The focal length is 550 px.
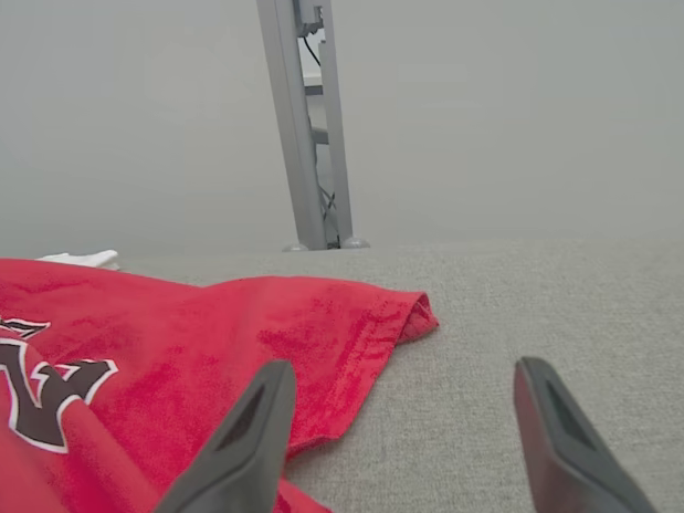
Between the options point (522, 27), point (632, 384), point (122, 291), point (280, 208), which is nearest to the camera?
point (632, 384)

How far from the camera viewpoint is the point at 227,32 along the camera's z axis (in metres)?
0.606

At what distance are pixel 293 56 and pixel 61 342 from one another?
1.437ft

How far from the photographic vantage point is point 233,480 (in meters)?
0.074

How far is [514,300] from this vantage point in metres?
0.302

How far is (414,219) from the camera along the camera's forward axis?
2.254 feet

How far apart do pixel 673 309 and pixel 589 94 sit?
1.300 ft

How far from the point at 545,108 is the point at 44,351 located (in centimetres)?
55.0

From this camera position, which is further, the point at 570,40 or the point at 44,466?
the point at 570,40

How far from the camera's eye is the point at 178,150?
656 mm

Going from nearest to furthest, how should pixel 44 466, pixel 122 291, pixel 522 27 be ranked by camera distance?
pixel 44 466 < pixel 122 291 < pixel 522 27

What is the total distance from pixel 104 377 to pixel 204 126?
451 mm

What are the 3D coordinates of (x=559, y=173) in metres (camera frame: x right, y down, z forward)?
(0.259, -0.100, 0.646)

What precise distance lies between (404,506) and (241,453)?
0.121 m

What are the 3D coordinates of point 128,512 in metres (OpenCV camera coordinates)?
(-0.067, 0.079, 0.167)

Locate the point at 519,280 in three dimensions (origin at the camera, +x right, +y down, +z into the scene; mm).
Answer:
(109, 14, 328)

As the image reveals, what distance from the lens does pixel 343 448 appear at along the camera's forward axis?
0.672 feet

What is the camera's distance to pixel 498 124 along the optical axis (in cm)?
62.9

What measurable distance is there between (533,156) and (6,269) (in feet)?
1.746

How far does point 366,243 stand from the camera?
27.72 inches

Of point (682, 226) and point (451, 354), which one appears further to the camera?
point (682, 226)

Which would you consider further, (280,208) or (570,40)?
(280,208)

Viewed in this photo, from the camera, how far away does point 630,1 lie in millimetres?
564
